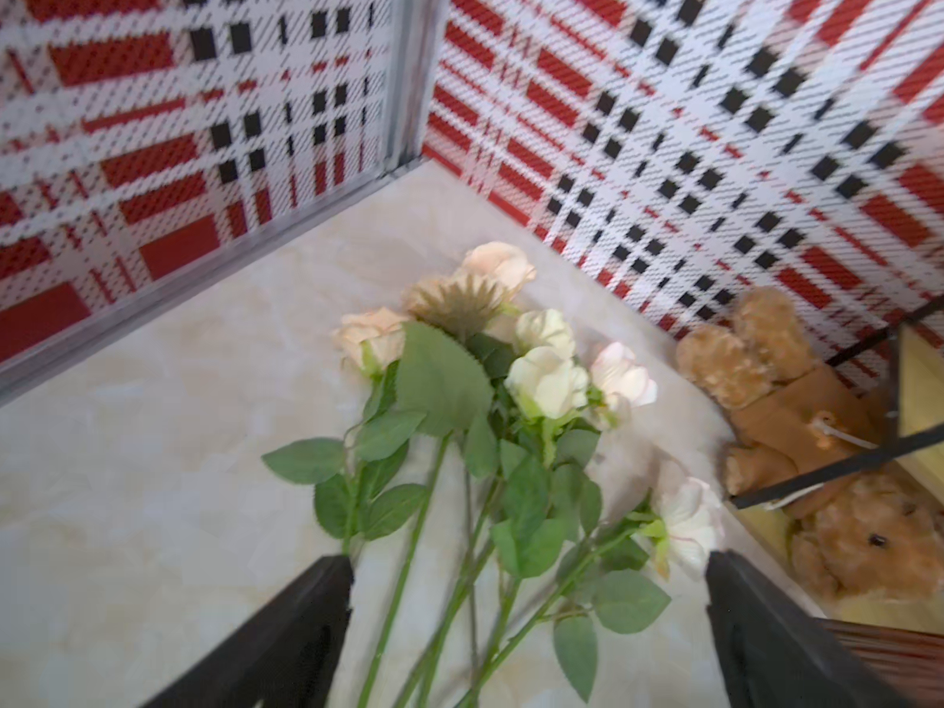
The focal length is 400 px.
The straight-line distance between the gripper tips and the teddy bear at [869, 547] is 423 mm.
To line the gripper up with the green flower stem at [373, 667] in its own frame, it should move 94 mm to the left and 185 mm down.
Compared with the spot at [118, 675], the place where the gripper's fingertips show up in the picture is higher.
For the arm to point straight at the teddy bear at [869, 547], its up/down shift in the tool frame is 223 mm down.
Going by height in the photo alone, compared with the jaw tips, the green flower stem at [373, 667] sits lower.
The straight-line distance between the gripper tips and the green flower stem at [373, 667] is 220 mm.
